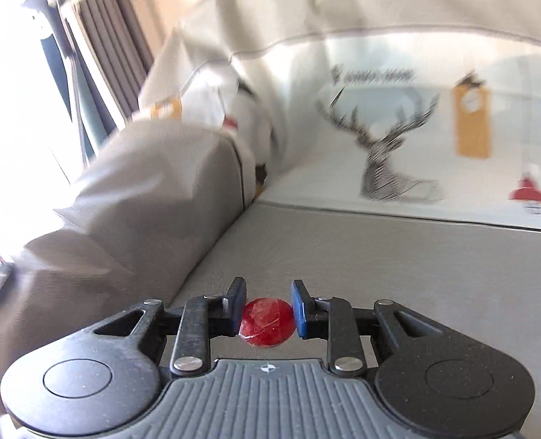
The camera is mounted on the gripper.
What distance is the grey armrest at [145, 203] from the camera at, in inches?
Roughly 10.1 in from the viewpoint.
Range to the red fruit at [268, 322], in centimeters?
Roughly 12.1 cm.
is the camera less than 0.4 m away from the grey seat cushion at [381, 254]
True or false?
true
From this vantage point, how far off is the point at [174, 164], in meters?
Its depth is about 0.300 m.
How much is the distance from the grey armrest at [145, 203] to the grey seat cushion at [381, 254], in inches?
~10.3 in
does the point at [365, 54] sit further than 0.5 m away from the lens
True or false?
false
